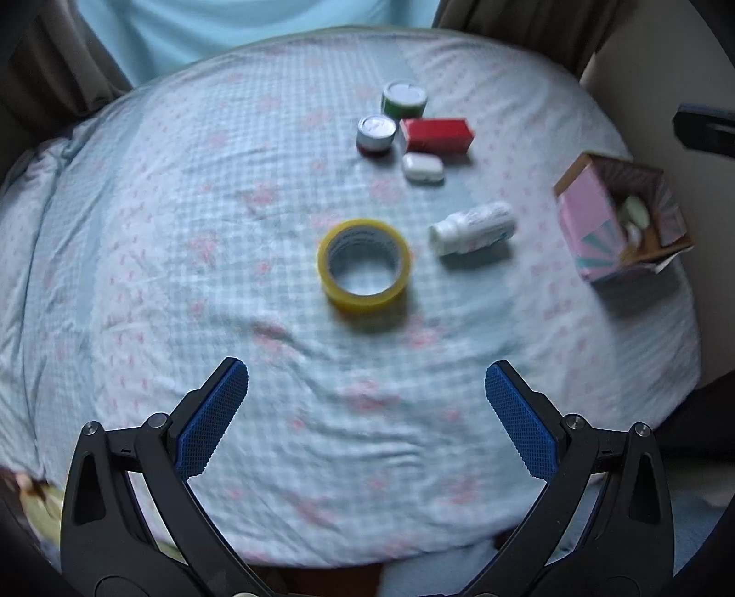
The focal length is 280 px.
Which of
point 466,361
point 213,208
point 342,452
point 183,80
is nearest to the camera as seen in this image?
point 342,452

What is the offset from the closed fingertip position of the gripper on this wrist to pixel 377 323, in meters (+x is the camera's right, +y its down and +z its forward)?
(0.013, 0.008, 0.178)

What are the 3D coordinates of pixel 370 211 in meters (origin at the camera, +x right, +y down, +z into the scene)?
(0.005, -0.093, 0.350)

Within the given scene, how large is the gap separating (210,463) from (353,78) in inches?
25.43

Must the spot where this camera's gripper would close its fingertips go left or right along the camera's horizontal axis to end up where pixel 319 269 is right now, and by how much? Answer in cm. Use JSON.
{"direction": "left", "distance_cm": 4.7}

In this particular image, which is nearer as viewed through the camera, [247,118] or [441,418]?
[441,418]

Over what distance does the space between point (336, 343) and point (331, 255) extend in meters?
0.10

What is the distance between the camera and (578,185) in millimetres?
309

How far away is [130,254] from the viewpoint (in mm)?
318

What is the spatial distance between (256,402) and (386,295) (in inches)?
7.27

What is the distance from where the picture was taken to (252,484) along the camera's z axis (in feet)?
0.80

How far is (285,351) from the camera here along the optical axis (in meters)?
0.29

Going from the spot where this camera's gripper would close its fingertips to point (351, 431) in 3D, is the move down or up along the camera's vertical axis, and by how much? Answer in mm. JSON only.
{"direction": "down", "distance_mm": 120}

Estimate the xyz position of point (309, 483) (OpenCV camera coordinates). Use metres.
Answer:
(-0.061, 0.218, 0.249)

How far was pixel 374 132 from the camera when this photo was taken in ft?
1.14

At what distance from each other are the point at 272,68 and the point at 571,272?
2.196 feet

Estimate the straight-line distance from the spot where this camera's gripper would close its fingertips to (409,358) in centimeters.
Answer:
17.9

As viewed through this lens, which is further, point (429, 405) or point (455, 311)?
point (455, 311)

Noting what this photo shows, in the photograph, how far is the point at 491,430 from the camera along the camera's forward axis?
270 millimetres

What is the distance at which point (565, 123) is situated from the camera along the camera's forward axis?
17.00 inches

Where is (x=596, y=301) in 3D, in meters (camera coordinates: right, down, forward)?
(0.347, 0.026, 0.320)

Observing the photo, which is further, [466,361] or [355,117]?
[355,117]

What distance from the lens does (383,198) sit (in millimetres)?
356

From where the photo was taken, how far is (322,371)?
0.29 m

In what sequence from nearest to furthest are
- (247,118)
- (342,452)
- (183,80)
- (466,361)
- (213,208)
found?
(342,452) < (466,361) < (213,208) < (247,118) < (183,80)

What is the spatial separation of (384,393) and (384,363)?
0.108 ft

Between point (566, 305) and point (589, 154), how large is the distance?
8.87 inches
